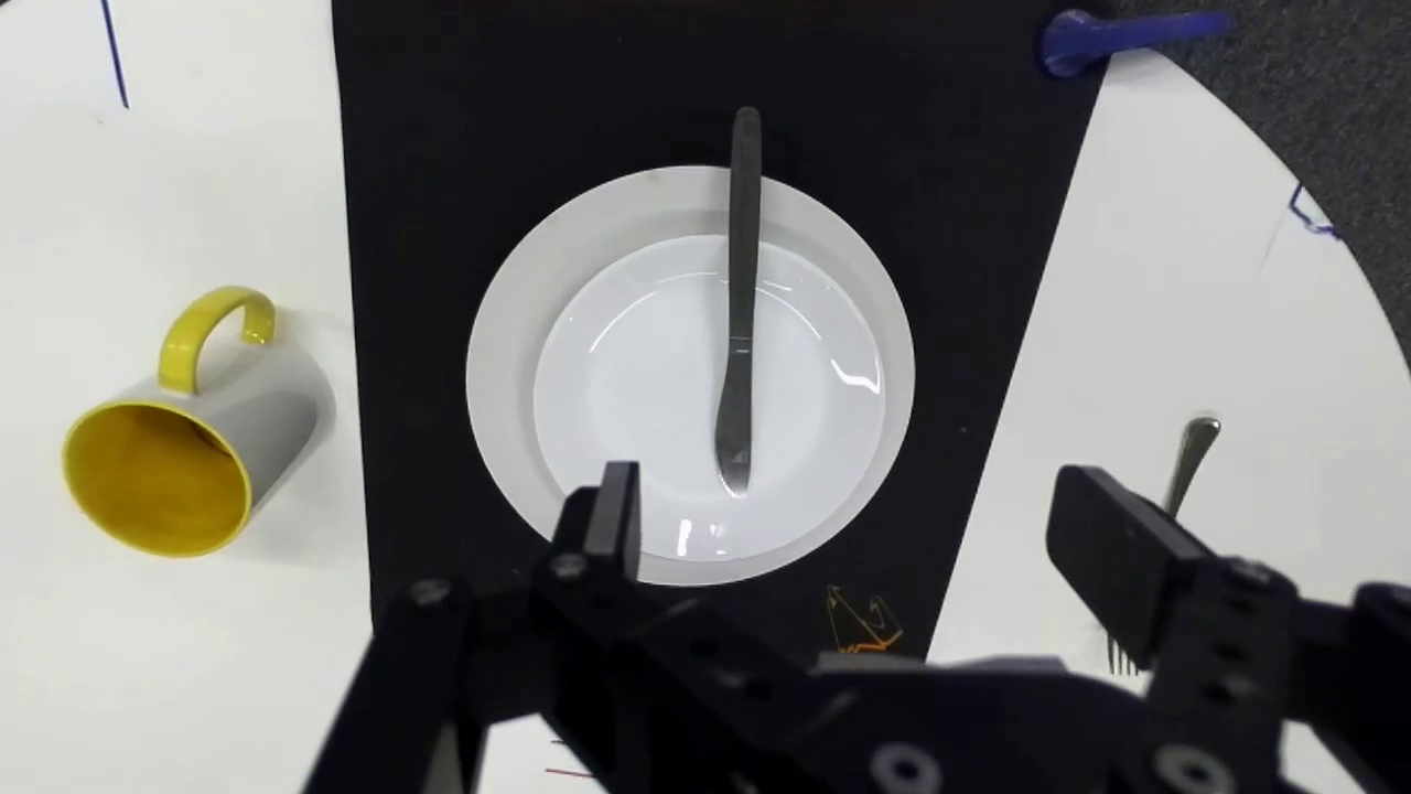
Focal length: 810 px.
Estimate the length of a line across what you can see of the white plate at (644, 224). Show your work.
Physical size ~ 23.0 cm
Edges: (492, 283), (891, 462)
Size in pixels = sqrt((891 - 492)**2 + (462 - 283)**2) = 437 px
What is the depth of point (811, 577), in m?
0.50
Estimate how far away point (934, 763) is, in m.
0.07
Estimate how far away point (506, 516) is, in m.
0.47
